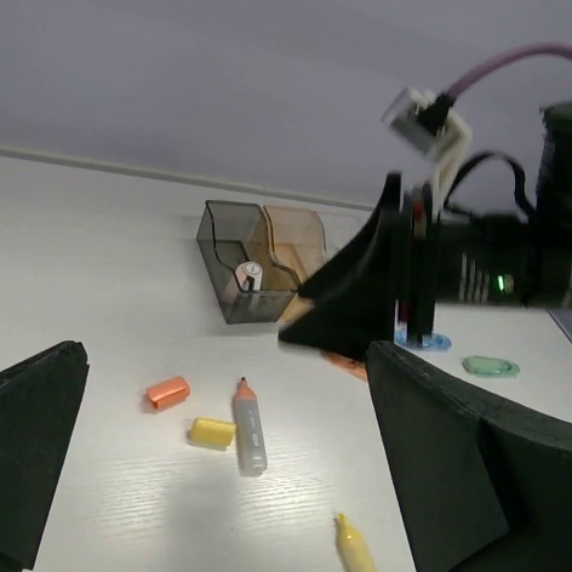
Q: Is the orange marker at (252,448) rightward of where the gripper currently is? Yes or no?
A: Yes
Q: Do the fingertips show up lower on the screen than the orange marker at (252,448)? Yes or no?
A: No
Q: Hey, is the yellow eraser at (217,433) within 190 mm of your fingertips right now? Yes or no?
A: No
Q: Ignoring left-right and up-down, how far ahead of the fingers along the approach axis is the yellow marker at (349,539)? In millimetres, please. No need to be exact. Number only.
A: 17
